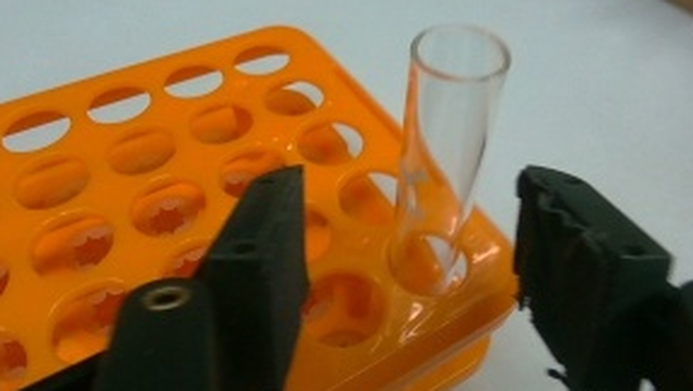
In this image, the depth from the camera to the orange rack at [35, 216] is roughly 133 millimeters.
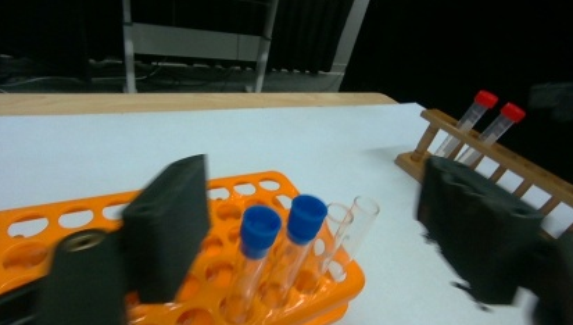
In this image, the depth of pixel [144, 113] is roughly 385 millimeters.
